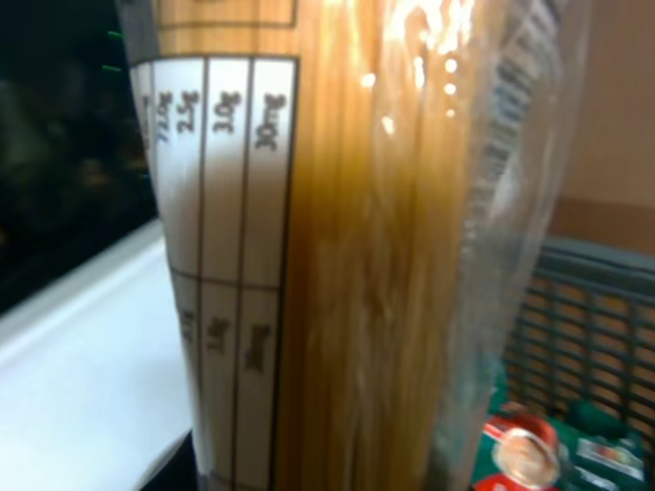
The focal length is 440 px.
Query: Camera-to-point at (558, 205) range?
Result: 960 mm
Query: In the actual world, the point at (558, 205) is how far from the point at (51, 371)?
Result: 959 mm
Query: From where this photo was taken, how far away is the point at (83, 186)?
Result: 490 mm
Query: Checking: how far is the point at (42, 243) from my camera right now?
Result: 466 mm
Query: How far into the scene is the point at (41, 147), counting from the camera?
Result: 459 mm
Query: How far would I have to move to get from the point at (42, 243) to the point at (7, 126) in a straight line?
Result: 124 mm
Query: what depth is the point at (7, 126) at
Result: 436 mm
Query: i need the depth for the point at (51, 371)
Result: 414 mm
